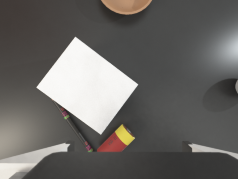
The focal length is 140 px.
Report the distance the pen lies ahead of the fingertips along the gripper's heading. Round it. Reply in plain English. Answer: Around 7 centimetres to go.
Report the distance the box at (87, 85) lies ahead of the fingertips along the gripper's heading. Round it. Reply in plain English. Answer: Around 2 centimetres to go.
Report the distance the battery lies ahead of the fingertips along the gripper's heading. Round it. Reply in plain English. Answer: Around 5 centimetres to go.
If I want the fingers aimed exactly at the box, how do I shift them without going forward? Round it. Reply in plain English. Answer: 4 centimetres left and 6 centimetres up in the gripper frame.
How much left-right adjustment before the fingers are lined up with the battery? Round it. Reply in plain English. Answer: Roughly 1 centimetre left for the battery.
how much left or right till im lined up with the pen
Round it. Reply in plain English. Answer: Should be 7 centimetres left.
